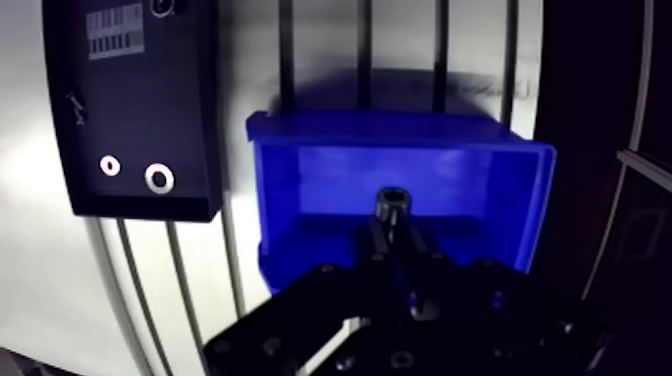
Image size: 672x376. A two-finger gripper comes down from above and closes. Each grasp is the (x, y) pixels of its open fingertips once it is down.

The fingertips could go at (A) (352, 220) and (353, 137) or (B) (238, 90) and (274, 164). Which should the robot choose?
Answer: B

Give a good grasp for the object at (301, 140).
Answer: [[303, 104], [303, 152]]

